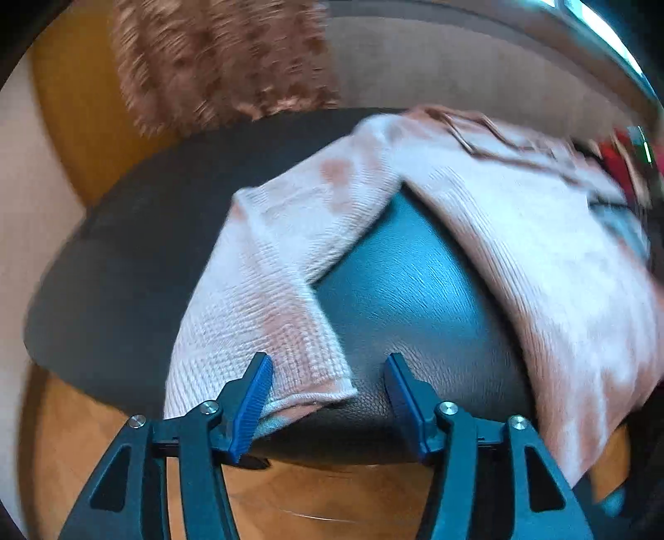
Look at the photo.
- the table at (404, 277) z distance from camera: 16.1cm.
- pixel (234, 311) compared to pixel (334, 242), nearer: Pixel (234, 311).
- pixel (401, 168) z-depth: 22.6cm.
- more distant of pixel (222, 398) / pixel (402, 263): Pixel (402, 263).
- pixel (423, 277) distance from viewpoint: 15.9cm.
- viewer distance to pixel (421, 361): 12.8cm.
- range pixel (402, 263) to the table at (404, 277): 1.2cm.
